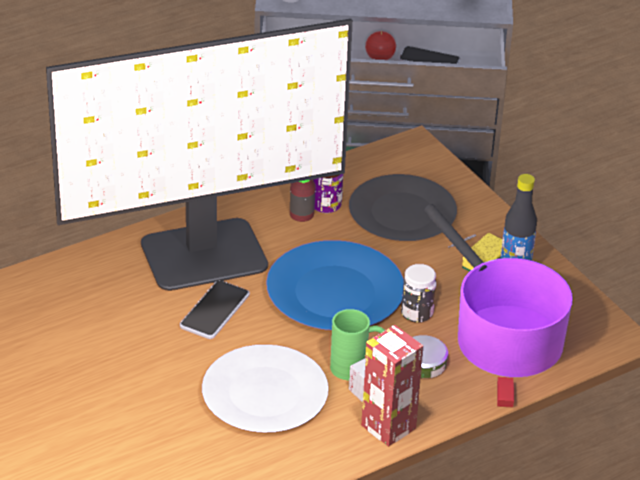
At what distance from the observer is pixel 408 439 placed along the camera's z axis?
10.822 ft

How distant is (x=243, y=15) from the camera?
5861 mm

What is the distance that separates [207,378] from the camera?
11.093 ft

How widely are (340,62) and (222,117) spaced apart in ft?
0.782

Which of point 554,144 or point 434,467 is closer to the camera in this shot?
point 434,467

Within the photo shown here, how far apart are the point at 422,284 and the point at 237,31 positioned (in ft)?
8.089

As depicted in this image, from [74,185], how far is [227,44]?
0.384m

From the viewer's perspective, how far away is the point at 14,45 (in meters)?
5.691

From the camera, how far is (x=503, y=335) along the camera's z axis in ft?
11.052

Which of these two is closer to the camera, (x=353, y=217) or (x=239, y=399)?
(x=239, y=399)

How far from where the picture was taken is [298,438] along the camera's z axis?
10.800ft

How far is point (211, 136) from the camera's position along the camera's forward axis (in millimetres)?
3488

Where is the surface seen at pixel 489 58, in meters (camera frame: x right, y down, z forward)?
(0.439, -0.470, 4.926)

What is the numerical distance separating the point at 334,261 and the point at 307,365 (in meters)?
0.305

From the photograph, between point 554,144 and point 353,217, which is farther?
point 554,144

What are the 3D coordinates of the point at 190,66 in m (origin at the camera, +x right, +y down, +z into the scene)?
(-0.230, -0.308, 3.375)

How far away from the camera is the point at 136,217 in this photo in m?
5.073
